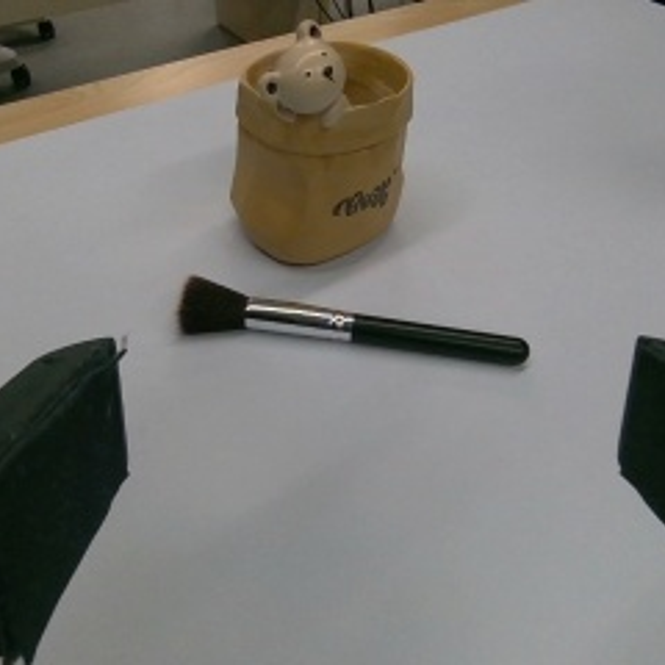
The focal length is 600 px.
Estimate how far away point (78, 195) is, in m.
0.33
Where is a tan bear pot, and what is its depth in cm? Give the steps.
Pixel: (320, 173)
Opposite edges: (239, 147), (400, 158)
Span in the image = √((400 − 239)² + (158 − 147)²) = 161 px
Actual span ≈ 7.2 cm
Distance = focal length × actual span ÷ span in the image = 600 × 7.2 ÷ 161 = 26.8 cm
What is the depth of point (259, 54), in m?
0.51
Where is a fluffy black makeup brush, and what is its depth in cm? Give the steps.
Pixel: (217, 311)
Opposite edges: (181, 304), (512, 336)
Span in the image = √((512 − 181)² + (336 − 304)²) = 333 px
Actual span ≈ 13.9 cm
Distance = focal length × actual span ÷ span in the image = 600 × 13.9 ÷ 333 = 25.0 cm
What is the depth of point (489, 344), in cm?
24.9
